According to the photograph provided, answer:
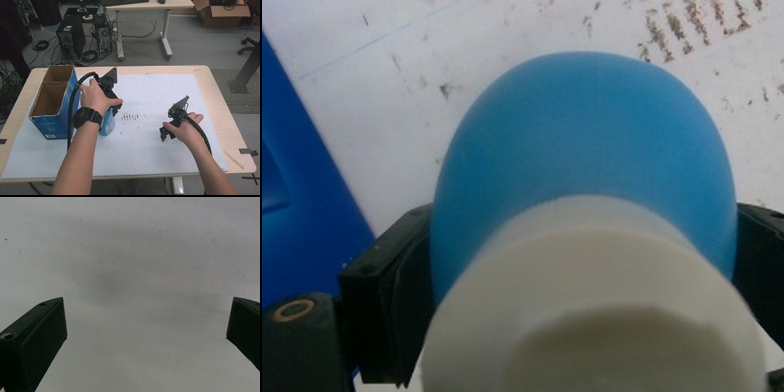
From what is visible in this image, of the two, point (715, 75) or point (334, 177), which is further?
point (334, 177)

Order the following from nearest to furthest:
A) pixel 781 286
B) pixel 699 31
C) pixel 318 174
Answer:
1. pixel 781 286
2. pixel 699 31
3. pixel 318 174

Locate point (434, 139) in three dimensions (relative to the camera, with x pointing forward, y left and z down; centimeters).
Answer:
(22.0, 5.3, -3.4)

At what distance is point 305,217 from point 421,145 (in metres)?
0.07

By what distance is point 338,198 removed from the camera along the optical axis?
0.22 m

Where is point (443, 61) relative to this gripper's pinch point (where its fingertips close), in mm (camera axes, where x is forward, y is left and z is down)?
(97, 65, -84)

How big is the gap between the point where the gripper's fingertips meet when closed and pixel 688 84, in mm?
133

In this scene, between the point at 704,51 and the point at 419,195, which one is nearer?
the point at 704,51

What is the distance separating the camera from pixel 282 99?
20.8 cm

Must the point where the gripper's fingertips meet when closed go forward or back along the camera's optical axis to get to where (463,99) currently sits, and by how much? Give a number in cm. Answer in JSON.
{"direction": "forward", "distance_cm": 10.1}

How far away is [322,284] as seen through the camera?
0.619 ft

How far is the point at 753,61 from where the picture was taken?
18.7 centimetres

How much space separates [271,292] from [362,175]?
8.8 cm

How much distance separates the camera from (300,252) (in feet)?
0.60

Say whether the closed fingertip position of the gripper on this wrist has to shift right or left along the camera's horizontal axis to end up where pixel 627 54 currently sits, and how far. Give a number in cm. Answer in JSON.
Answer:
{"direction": "right", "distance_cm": 4.0}

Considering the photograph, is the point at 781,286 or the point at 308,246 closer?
the point at 781,286

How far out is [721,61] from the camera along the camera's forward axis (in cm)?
18.9

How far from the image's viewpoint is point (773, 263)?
0.250 ft

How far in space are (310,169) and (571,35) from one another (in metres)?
0.17

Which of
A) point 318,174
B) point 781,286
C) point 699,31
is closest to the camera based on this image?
point 781,286

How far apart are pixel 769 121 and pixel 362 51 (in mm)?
241

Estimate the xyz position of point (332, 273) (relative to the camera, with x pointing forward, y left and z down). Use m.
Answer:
(0.197, 0.101, 0.041)

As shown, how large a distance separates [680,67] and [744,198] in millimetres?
89

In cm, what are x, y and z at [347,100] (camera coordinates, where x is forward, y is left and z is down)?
(22.0, 10.4, -5.7)

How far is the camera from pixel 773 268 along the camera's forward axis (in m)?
0.08

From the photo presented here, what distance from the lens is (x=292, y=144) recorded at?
20.2 cm
